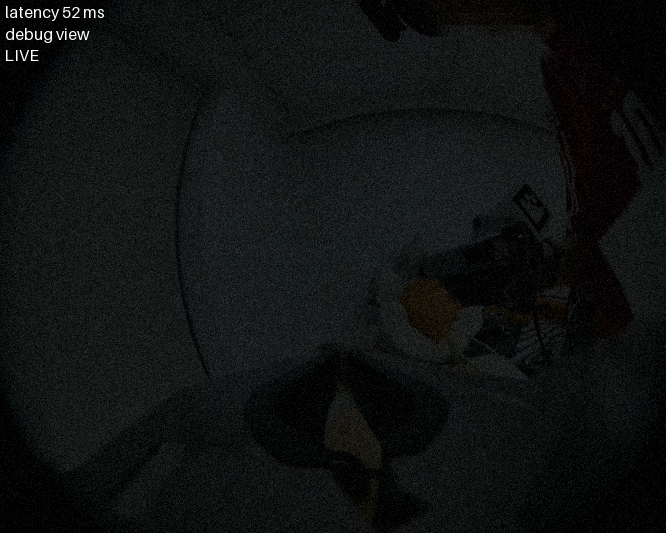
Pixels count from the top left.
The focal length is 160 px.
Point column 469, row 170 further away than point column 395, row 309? Yes
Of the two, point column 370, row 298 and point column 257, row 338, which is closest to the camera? Point column 257, row 338
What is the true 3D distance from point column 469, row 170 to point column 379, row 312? 1.811 metres
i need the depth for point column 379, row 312 0.963 metres
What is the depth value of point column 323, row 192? 1.520 metres
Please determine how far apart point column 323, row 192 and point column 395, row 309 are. 1.304 metres
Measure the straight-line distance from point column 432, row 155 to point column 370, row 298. 1.619 metres
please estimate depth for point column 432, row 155 1.293 metres
